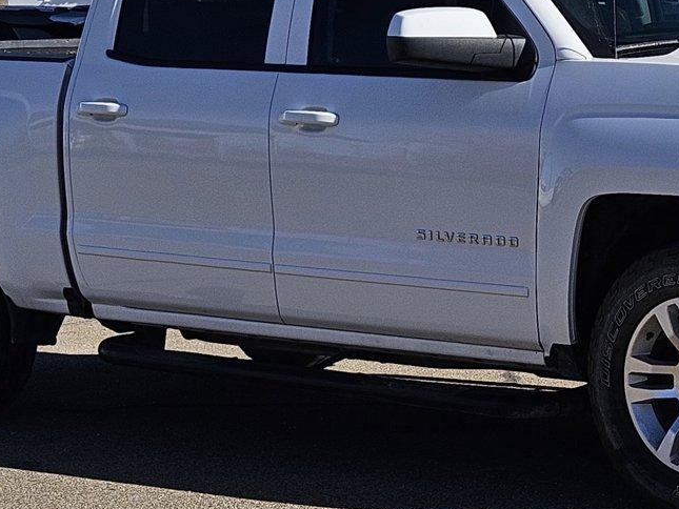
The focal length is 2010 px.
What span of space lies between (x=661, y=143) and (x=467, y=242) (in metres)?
0.82

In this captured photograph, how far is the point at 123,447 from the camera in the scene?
25.5ft

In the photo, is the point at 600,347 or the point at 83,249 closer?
the point at 600,347

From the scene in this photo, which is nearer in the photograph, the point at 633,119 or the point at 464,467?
the point at 633,119

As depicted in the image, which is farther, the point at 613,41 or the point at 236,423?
the point at 236,423

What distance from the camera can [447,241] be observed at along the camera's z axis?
21.4 ft

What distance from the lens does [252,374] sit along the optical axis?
23.7ft

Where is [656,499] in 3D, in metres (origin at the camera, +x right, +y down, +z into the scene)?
(0.97, 0.75, 6.12)

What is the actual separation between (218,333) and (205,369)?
15 cm

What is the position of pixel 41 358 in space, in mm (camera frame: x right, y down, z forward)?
(-1479, 517, 10201)

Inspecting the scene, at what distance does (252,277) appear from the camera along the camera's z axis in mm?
7109

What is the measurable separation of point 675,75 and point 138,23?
2.39 metres

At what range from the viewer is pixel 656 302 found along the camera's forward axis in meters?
6.06

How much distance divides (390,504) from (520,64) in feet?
4.89

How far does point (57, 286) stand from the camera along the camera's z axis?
7.77 metres

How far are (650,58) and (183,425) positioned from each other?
2.91 meters

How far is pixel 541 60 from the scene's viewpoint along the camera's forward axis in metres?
6.34

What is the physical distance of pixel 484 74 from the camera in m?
6.42

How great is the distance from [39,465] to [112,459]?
26 centimetres

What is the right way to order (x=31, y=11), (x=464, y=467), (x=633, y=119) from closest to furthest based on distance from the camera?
(x=633, y=119) → (x=464, y=467) → (x=31, y=11)

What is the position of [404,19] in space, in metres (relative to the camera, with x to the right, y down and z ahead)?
(0.20, -0.73, 6.25)

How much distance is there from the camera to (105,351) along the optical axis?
7.76 metres

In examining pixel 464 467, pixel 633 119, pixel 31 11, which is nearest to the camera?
pixel 633 119
